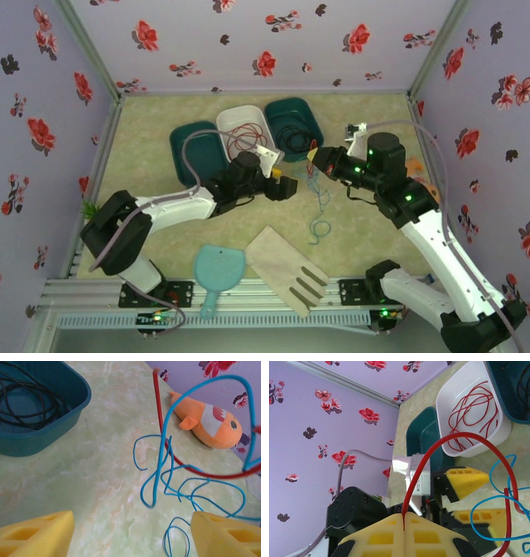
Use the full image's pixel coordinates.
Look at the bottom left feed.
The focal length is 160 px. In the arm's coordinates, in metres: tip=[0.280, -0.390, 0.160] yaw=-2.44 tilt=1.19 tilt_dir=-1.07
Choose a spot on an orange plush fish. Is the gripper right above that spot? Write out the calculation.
Orange plush fish: at (208, 422)
Going straight down, the gripper lands at: (83, 542)
Gap right in the picture: about 0.231 m
Gap up in the picture: about 0.266 m
Picture right, in the arm's axes = (cos(yaw), sin(yaw)) = (cos(-2.44), sin(-2.44)) = (-0.764, -0.645)
Picture up, in the arm's axes = (-sin(yaw), cos(yaw)) = (0.645, -0.764)
Move = gap right * picture right + gap up * picture up = 0.231 * (-0.764, -0.645) + 0.266 * (0.645, -0.764) = (-0.005, -0.352) m
Goal = tip + move = (0.280, -0.390) + (-0.005, -0.352) = (0.275, -0.742) m
Distance to move = sqrt((-0.005)^2 + (-0.352)^2) = 0.352 m
Lined up (within 0.02 m)? 0.352 >= 0.02, so no
